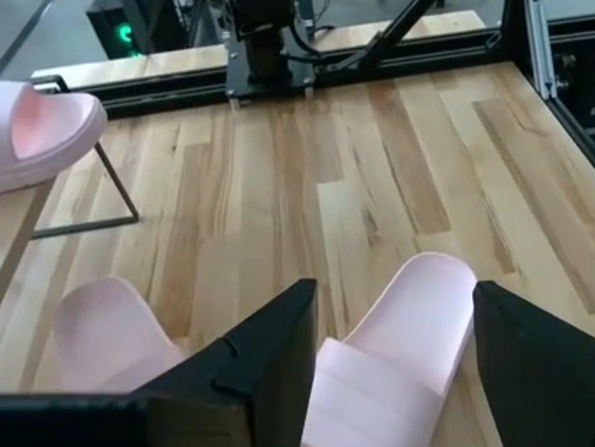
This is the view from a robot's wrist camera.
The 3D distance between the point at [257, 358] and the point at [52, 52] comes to 338.3 cm.
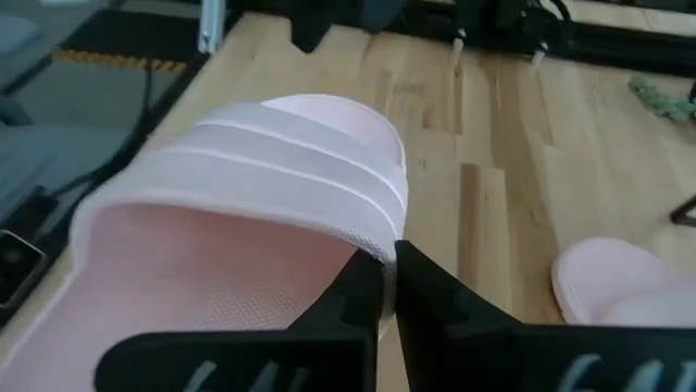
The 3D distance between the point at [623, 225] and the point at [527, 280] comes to 12.1 cm.
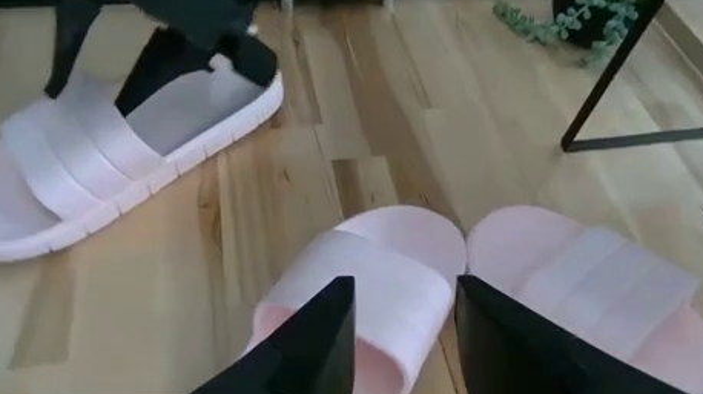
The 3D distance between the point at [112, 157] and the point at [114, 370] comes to 13.5 cm.
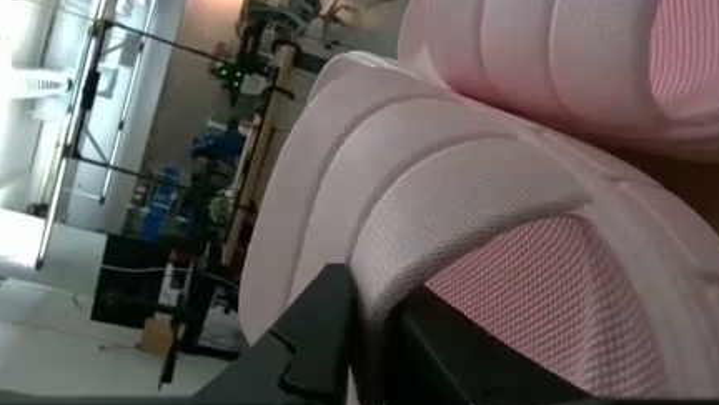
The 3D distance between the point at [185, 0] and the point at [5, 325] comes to 311.3 cm.
